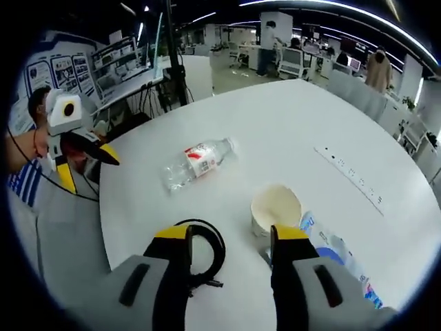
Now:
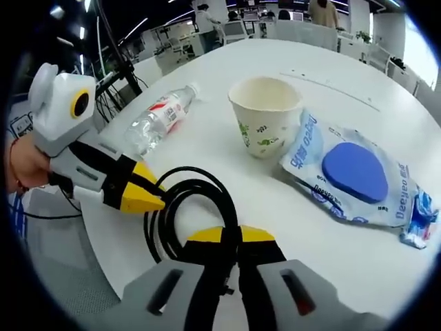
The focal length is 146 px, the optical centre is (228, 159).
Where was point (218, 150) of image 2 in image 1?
[230, 216]
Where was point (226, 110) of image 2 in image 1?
[251, 178]
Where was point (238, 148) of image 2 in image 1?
[245, 221]
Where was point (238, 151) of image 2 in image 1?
[244, 224]
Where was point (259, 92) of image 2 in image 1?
[277, 197]
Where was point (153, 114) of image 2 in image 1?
[189, 161]
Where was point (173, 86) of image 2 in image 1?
[216, 117]
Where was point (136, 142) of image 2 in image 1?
[168, 178]
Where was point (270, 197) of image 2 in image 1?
[249, 265]
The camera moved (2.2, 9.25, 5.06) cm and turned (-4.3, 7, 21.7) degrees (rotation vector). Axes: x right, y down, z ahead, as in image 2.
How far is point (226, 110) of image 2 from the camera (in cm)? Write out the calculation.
In image 1: (251, 178)
Lens distortion: small
With the camera's turn undone = (251, 178) rotated by (4.3, -7, -21.7) degrees = (237, 161)
Parallax in y = 161 - 110 = 51 px
Pixels from centre = 161 - 159 = 2 px
Depth = (focal length × move down - pixels from centre × move ahead) / parallax = (146 × 9.25 - 2 × 5.06) / 51 = (1350.5 - 10.12) / 51 = 1340.38 / 51 = 26.3 cm
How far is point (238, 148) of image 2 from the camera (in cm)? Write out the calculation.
In image 1: (245, 221)
Lens distortion: too large to triangulate
Depth by eye ≈ 19.9 cm
